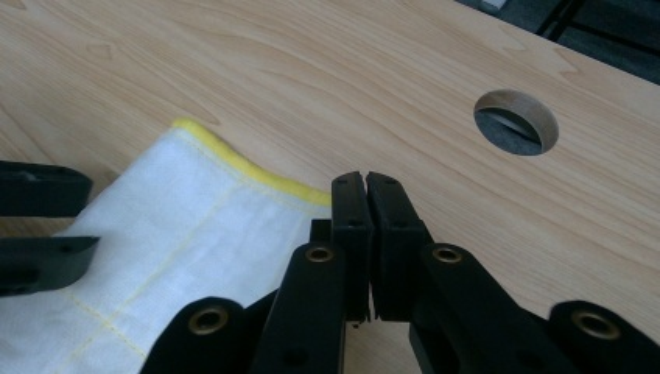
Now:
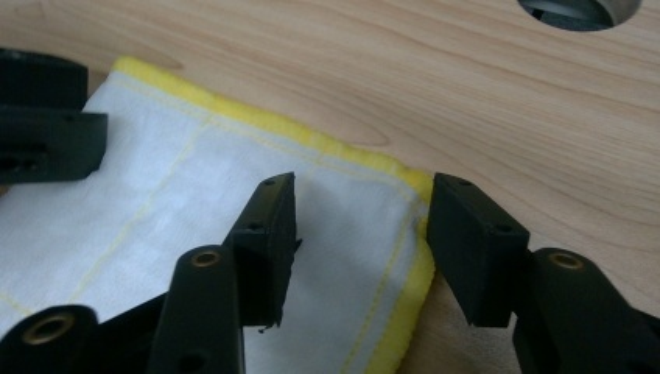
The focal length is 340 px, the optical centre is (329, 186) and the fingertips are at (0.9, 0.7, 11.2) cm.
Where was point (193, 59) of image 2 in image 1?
[229, 119]
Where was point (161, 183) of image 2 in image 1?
[199, 222]
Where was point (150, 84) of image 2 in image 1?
[206, 147]
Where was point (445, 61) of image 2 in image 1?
[418, 158]
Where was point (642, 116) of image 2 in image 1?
[541, 223]
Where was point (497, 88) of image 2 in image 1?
[450, 185]
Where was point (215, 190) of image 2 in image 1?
[239, 235]
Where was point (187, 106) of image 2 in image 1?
[229, 168]
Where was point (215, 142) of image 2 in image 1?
[244, 198]
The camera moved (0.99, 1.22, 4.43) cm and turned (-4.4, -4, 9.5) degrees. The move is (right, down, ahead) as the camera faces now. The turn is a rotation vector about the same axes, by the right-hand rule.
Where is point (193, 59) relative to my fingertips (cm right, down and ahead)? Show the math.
In image 1: (229, 119)
Lens distortion: small
With the camera's turn undone = (229, 119) rotated by (4.4, 4, -9.5) degrees = (241, 109)
Shift in y = 109 - 59 = 50 px
Pixels from centre = 109 - 186 = -77 px
Depth = (focal length * move down - pixels from centre * move ahead) / shift = (340 * 1.22 - (-77) * 4.43) / 50 = (414.8 - (-341.11)) / 50 = 755.91 / 50 = 15.1 cm
Right of the camera = (x - centre x) * depth / focal length = (193 - 329) * 15.1 / 340 = -6.0 cm
Down from the camera = (y - centre y) * depth / focal length = (59 - 186) * 15.1 / 340 = -5.6 cm
Offset = (right, down, depth) - fingertips = (-6.0, -5.6, 15.1) - (0.9, 0.7, 11.2) = (-6.9, -6.3, 3.9) cm
Would closing now pinch that exact spot? no
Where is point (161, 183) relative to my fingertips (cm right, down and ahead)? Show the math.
In image 1: (199, 222)
Lens distortion: small
With the camera's turn undone = (199, 222) rotated by (4.4, 4, -9.5) degrees = (232, 214)
Shift in x = 232 - 161 = 71 px
Pixels from centre = 232 - 329 = -97 px
Depth = (focal length * move right - pixels from centre * move ahead) / shift = (340 * 0.99 - (-97) * 4.43) / 71 = (336.6 - (-429.71)) / 71 = 766.31 / 71 = 10.8 cm
Right of the camera = (x - centre x) * depth / focal length = (161 - 329) * 10.8 / 340 = -5.3 cm
Down from the camera = (y - centre y) * depth / focal length = (183 - 186) * 10.8 / 340 = -0.1 cm
Offset = (right, down, depth) - fingertips = (-5.3, -0.1, 10.8) - (0.9, 0.7, 11.2) = (-6.2, -0.8, -0.4) cm
Would closing now pinch that exact spot? no
